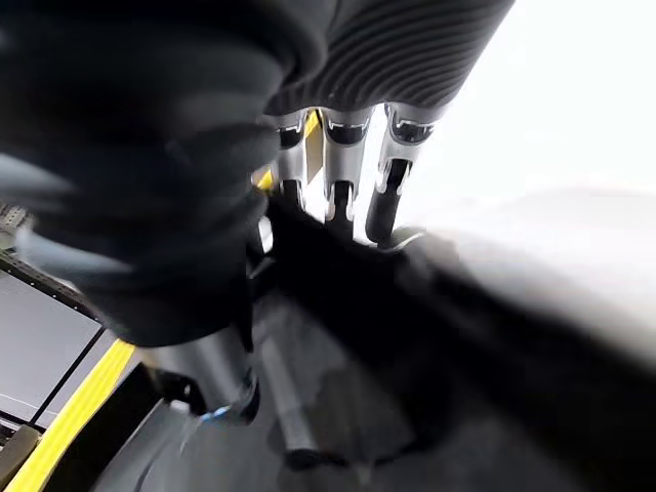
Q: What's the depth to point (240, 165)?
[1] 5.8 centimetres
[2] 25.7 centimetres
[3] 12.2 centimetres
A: 1
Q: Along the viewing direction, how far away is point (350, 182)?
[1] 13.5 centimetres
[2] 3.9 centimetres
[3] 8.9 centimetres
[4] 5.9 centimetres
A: 1
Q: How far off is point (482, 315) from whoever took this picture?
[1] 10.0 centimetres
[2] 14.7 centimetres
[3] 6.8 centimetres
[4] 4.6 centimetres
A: 1
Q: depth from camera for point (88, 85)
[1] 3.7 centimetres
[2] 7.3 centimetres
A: 1
